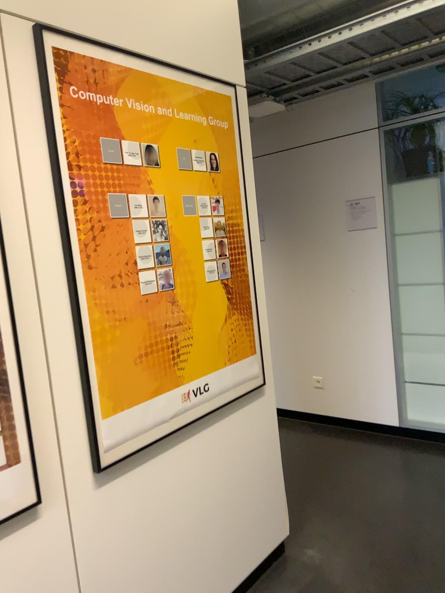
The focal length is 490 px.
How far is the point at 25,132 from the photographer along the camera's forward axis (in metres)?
1.34

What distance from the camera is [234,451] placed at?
80.5 inches

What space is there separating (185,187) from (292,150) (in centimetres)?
211

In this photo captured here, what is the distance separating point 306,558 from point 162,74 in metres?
2.16

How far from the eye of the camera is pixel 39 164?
1369 millimetres

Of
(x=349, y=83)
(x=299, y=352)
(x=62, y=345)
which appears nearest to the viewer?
(x=62, y=345)

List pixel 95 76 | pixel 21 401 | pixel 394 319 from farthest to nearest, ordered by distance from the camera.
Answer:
pixel 394 319
pixel 95 76
pixel 21 401

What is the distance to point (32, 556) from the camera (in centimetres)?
133

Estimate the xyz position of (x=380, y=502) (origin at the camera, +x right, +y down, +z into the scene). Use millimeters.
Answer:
(862, 1156, 2676)

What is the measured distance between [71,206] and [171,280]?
459 mm

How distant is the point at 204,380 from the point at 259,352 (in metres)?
0.41

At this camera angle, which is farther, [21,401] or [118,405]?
[118,405]

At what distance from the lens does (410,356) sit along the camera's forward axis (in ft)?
11.5

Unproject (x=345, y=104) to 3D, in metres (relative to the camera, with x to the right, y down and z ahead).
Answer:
(0.86, -1.30, 3.43)

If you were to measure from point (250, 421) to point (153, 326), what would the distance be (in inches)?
29.5

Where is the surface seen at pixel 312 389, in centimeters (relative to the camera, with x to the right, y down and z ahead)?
(72, 78, 389)

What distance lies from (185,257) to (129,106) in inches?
21.4

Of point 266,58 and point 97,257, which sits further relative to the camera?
point 266,58

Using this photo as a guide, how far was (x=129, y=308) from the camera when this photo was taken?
1.59 meters

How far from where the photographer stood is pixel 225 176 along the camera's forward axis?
6.61ft

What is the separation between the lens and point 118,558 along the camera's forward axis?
155cm

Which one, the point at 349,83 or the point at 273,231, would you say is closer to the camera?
the point at 349,83

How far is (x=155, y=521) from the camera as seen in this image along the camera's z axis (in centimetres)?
168
